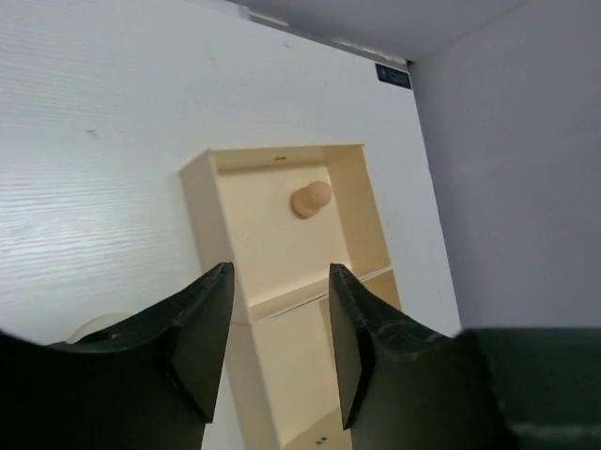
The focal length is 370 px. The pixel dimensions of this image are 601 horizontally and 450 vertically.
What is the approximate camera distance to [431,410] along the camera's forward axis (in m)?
0.046

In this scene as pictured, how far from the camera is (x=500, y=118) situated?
655mm

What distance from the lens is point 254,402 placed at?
1.172 ft

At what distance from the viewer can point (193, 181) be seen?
362mm

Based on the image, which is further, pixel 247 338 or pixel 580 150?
pixel 580 150

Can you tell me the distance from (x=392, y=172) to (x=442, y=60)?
28.1 centimetres

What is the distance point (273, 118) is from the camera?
48.1cm

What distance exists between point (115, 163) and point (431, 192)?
558 millimetres

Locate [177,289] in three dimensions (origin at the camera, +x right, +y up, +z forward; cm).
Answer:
(-11.5, -6.1, 36.7)

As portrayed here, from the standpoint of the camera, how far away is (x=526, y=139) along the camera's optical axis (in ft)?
2.062

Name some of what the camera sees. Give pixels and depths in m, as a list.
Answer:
- cream box (268, 234): 0.442 m

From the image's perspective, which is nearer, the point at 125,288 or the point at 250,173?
the point at 125,288

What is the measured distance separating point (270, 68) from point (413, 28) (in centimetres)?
30.1

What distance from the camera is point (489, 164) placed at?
2.221 feet

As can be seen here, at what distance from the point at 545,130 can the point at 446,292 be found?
0.322m

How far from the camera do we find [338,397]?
470mm

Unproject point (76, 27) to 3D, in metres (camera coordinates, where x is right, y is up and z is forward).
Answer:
(-0.205, 0.191, 0.345)

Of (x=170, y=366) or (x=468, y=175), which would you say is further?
(x=468, y=175)
